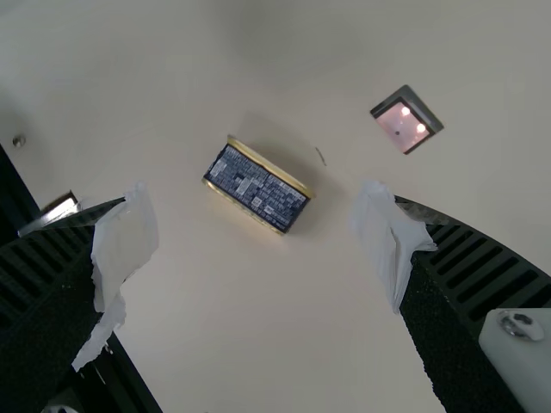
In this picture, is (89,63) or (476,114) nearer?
(476,114)

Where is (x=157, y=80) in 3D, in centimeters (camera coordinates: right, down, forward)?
(-13.3, -14.2, 37.9)

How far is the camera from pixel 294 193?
0.984 ft

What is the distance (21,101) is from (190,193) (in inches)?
9.26

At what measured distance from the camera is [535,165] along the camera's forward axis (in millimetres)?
335

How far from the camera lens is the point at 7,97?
39.2 cm

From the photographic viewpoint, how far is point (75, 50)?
393mm

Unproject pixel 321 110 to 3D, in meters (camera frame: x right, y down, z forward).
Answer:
(0.048, -0.102, 0.360)

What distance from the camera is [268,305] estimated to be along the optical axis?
13.35 inches

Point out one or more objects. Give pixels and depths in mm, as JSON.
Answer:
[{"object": "can", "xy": [257, 188], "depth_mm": 303}]

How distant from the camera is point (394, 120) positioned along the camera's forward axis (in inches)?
13.88

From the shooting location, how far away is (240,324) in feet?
1.112

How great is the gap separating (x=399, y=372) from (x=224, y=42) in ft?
1.281

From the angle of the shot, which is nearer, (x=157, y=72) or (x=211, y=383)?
(x=211, y=383)

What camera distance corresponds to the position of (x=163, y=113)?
373mm

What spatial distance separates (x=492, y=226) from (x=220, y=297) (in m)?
0.281

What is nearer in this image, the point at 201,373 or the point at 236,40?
the point at 201,373

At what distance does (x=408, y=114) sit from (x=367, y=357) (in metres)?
0.249
